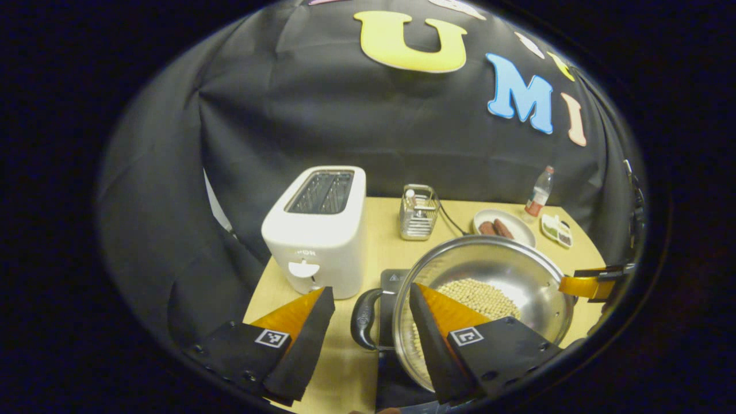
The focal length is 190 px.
From the white toaster at (319, 229) to the spot at pixel (213, 173) it is 0.63 meters.
Between the spot at pixel (298, 332) and the spot at pixel (256, 186), the one closer to the camera is the spot at pixel (298, 332).
The white toaster at (319, 229) sits 0.19 meters from the camera.
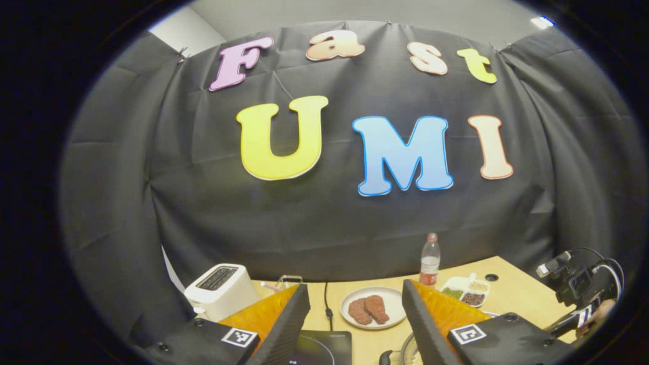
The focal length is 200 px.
From the spot at pixel (354, 160) to the spot at pixel (259, 138) it is 0.34 meters.
The spot at pixel (486, 180) sits 0.55 meters from the camera.
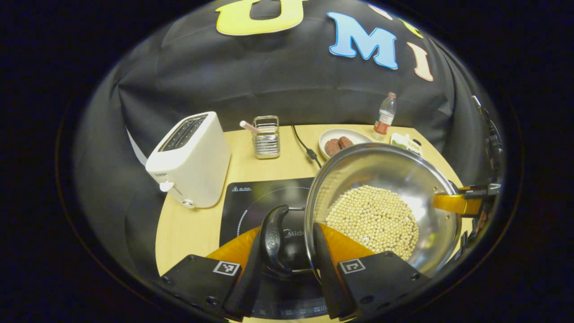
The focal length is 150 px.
From the spot at pixel (343, 243) to the spot at pixel (260, 102) it is 0.47 meters.
The spot at pixel (260, 102) sits 0.43 meters from the camera.
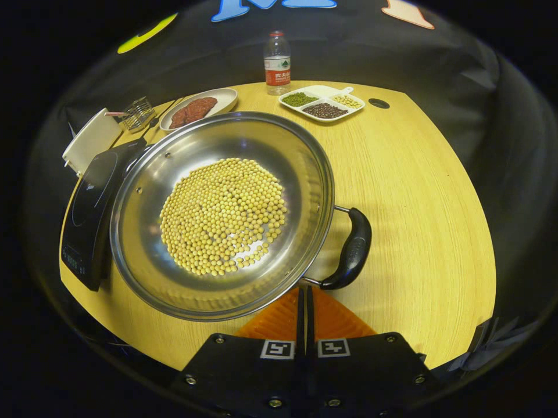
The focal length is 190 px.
From the table at (422, 191) to the spot at pixel (343, 318) it is 0.23 meters.
The spot at pixel (364, 209) sits 0.21 meters from the camera.
